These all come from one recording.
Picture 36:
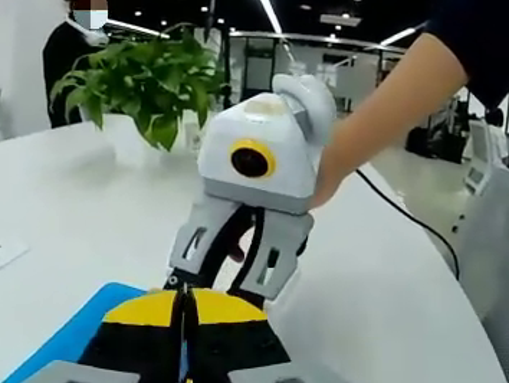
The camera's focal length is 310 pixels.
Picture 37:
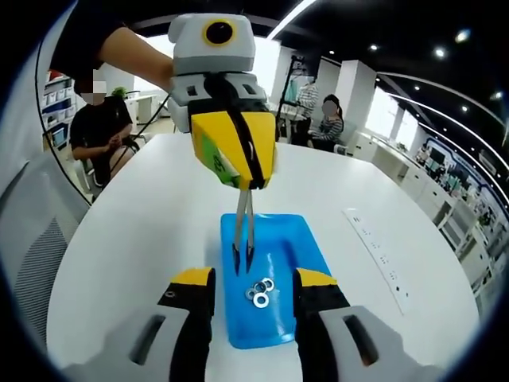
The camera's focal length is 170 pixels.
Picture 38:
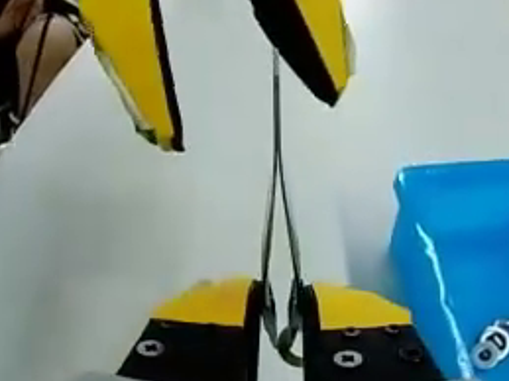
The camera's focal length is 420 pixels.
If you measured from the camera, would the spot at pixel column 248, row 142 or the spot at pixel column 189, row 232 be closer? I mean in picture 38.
The spot at pixel column 189, row 232, by the look of it.
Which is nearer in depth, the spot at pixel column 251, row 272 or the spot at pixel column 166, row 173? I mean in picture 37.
It's the spot at pixel column 251, row 272.
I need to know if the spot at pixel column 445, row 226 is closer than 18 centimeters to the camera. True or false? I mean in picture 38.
false
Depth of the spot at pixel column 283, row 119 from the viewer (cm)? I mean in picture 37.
Around 203 centimeters.
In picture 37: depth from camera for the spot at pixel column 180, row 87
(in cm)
Roughly 10 centimeters from the viewpoint.
